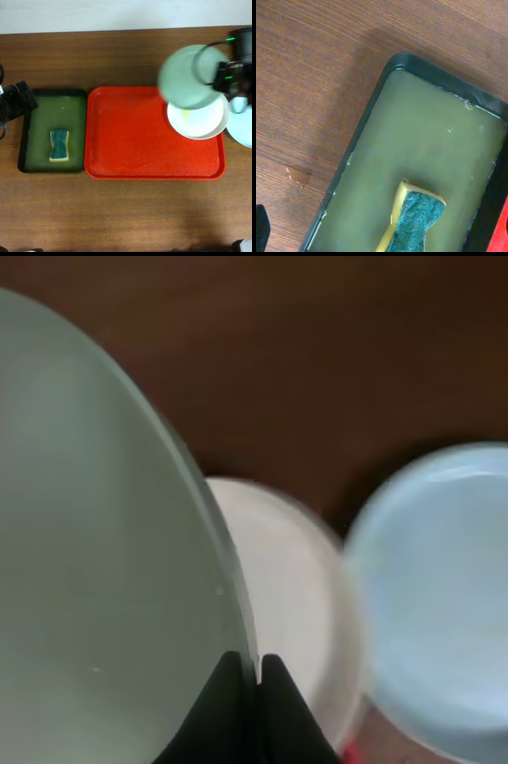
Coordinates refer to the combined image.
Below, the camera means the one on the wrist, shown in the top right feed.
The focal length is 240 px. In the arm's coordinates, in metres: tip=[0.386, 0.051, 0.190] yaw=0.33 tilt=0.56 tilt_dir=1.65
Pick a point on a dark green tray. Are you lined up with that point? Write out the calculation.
Dark green tray: at (374, 123)
Going straight down, the gripper lands at: (363, 172)
Error right in the image: about 0.012 m
Error up in the image: about 0.059 m
Image right, in the arm's axes = (cos(yaw), sin(yaw)) = (cos(0.33), sin(0.33)) = (0.946, 0.324)
Image up, in the arm's axes = (-sin(yaw), cos(yaw)) = (-0.324, 0.946)
Move = error right * image right + error up * image up = 0.012 * (0.946, 0.324) + 0.059 * (-0.324, 0.946) = (-0.008, 0.060) m
New position = tip + move = (0.386, 0.051) + (-0.008, 0.060) = (0.378, 0.111) m
Length of the move = sqrt((-0.008)^2 + 0.060^2) = 0.061 m
Lined up (within 0.02 m)? 0.061 >= 0.02, so no
